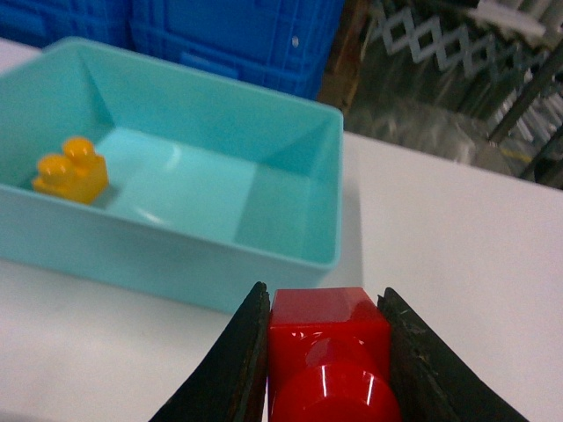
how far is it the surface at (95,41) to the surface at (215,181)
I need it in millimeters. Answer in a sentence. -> The surface at (215,181) lies at a distance from the surface at (95,41) of about 375 millimeters.
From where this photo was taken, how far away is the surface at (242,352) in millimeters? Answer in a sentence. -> The range from the camera to the surface at (242,352) is 71 millimeters.
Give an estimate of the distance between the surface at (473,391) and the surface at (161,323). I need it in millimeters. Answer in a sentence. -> The straight-line distance between the surface at (473,391) and the surface at (161,323) is 266 millimeters.
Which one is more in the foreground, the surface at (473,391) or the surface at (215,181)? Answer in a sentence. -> In the depth comparison of the surface at (473,391) and the surface at (215,181), the closer one is the surface at (473,391).
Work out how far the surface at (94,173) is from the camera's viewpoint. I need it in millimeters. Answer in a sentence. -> The depth at the surface at (94,173) is 344 millimeters.
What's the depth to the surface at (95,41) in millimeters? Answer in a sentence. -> Relative to the camera, the surface at (95,41) sits at a depth of 582 millimeters.
